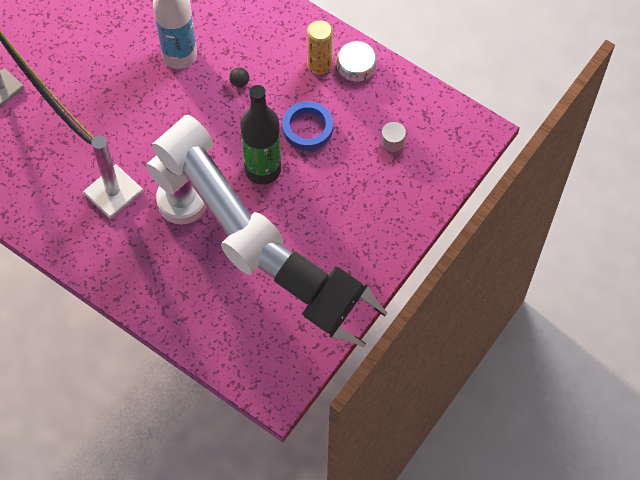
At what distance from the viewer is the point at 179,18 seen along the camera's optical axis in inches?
108.89

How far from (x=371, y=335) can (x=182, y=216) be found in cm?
90.8

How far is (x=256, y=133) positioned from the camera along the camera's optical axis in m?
2.630

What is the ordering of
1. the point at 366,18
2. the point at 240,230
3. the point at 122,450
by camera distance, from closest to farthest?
the point at 240,230 < the point at 122,450 < the point at 366,18

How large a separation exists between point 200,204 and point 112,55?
0.432 meters

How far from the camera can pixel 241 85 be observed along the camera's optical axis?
2884 millimetres

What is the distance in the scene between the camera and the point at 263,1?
3.004 m

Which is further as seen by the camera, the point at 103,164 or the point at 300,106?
the point at 300,106

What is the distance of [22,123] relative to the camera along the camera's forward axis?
286.8 centimetres

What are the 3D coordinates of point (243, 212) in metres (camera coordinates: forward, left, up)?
(2.462, 0.138, 0.050)

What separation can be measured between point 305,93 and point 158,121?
0.317 metres

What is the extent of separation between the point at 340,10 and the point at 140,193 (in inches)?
52.66

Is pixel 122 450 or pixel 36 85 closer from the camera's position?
pixel 36 85

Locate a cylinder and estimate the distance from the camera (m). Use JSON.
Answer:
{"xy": [393, 136], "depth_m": 2.812}

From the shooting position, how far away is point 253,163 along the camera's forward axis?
273.3 cm

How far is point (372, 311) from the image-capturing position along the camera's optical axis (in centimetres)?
268.7

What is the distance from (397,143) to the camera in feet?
9.228

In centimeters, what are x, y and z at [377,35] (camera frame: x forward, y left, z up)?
(389.0, -16.4, 58.3)
